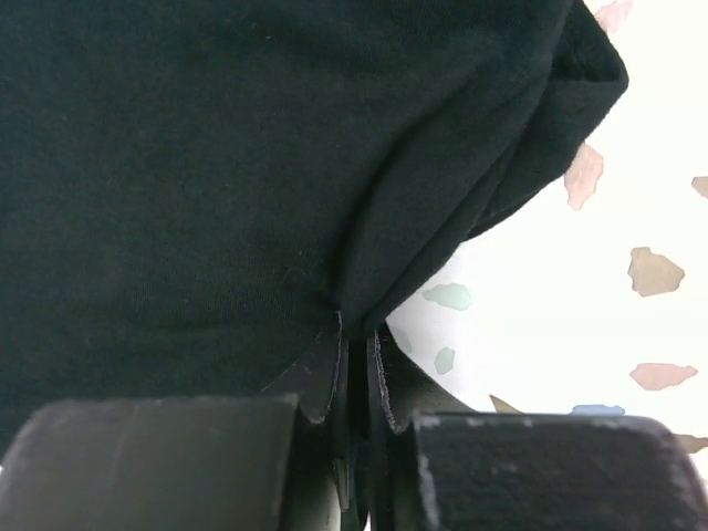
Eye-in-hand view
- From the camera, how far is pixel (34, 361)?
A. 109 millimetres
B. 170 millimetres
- B
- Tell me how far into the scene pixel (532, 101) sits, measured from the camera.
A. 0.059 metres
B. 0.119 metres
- B
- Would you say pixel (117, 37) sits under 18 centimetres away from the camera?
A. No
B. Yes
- B
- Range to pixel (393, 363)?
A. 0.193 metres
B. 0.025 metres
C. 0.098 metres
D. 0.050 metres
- C
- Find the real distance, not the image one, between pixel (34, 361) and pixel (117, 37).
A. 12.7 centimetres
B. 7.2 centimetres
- A
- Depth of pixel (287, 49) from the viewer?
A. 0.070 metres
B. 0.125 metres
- B
